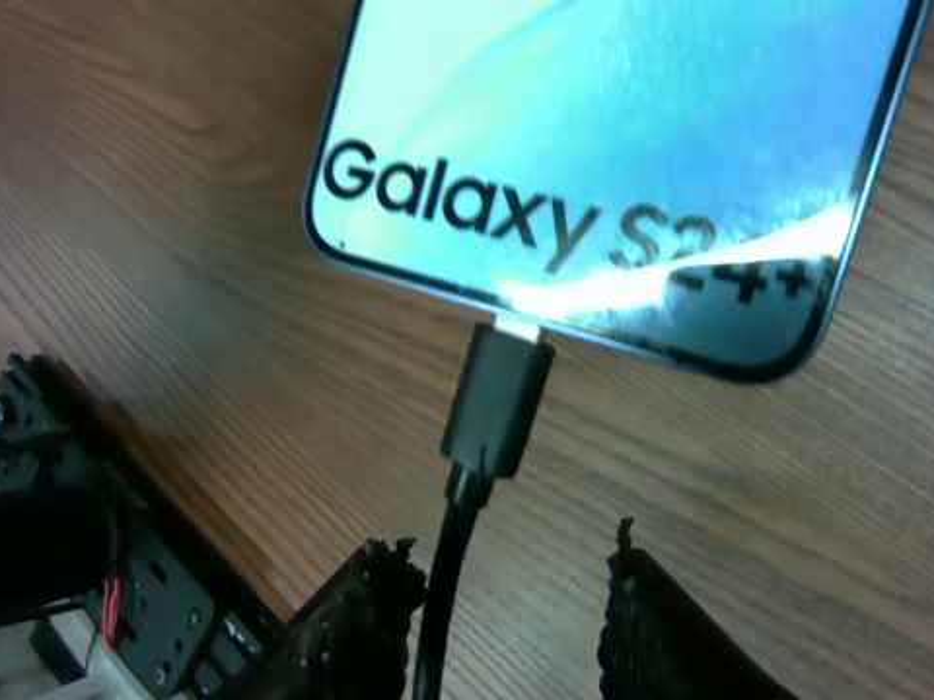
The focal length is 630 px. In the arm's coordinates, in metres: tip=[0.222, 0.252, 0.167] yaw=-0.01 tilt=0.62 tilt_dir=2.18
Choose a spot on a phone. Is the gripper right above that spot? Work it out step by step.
Phone: at (596, 158)
Going straight down, the gripper lands at: (683, 460)
Error right in the image ~ 0.016 m (measured parallel to the ground, though from here the point appears left of the landing spot)
Error up in the image ~ 0.059 m
Image right, in the arm's axes = (cos(yaw), sin(yaw)) = (cos(-0.01), sin(-0.01)) = (1.000, -0.010)
Image up, in the arm's axes = (-sin(yaw), cos(yaw)) = (0.010, 1.000)
Move = error right * image right + error up * image up = 0.016 * (1.000, -0.010) + 0.059 * (0.010, 1.000) = (0.017, 0.059) m
Target = tip + move = (0.222, 0.252) + (0.017, 0.059) = (0.239, 0.311) m
Length of the move = sqrt(0.017**2 + 0.059**2) = 0.061 m
Lined up (within 0.02 m)? 0.061 >= 0.02, so no
